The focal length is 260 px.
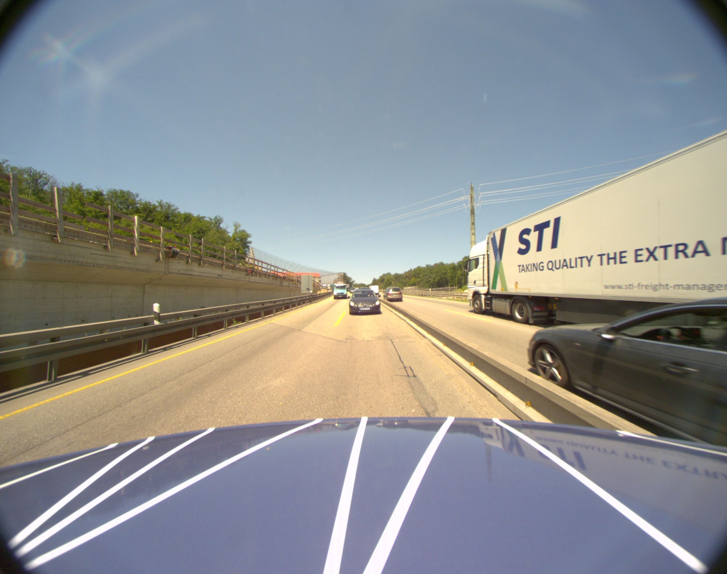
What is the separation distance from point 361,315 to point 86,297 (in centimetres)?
1192

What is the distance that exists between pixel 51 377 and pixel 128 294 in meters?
8.67

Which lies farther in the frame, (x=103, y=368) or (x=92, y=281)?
(x=92, y=281)

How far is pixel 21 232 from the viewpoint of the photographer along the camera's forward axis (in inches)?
285

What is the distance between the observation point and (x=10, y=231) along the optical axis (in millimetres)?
6876

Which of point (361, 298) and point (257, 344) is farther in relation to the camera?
point (361, 298)

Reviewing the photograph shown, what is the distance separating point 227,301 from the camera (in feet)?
68.0

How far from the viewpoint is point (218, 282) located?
17.9m

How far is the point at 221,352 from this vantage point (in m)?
7.05

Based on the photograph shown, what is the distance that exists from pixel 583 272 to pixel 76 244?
15.6 metres

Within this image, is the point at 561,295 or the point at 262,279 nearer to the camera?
the point at 561,295

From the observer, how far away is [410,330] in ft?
32.0

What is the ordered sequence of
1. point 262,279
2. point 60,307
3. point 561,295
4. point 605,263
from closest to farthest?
point 605,263 < point 561,295 < point 60,307 < point 262,279

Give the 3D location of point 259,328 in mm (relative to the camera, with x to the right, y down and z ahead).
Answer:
(-4705, 1715, 11332)

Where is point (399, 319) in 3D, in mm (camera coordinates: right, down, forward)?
(1697, 1467, 12512)

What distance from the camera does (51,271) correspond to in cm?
808

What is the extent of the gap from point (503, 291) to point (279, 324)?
1046 cm

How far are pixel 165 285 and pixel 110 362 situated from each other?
337 inches

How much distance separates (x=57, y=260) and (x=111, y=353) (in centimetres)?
545

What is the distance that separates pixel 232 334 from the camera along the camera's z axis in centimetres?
1009

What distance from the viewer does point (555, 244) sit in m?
7.79

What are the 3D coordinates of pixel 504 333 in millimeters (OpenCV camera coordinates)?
(4836, 1519, 8850)

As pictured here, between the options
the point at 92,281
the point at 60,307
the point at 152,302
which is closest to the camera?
the point at 60,307
